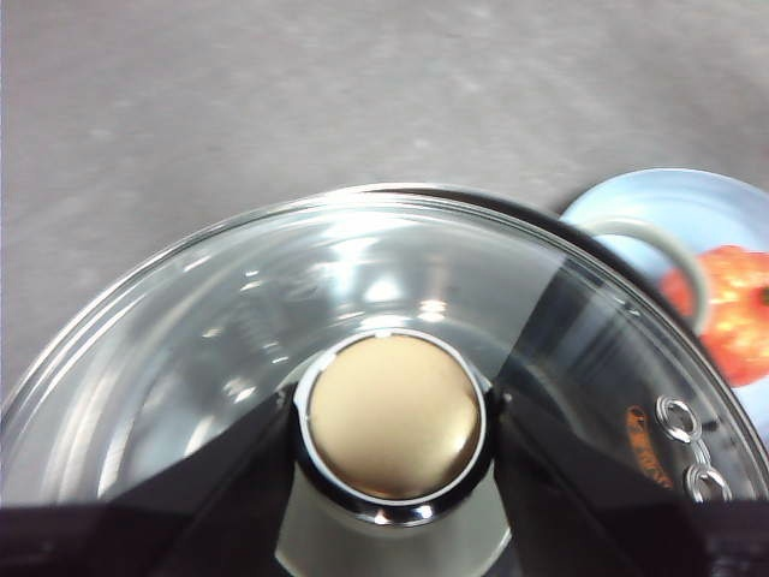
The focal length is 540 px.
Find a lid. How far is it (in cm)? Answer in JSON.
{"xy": [273, 331], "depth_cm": 20.4}
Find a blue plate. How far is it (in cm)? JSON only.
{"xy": [709, 209], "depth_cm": 40.1}
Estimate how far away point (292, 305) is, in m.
0.203
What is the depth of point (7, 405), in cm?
15.8
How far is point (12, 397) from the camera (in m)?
0.159
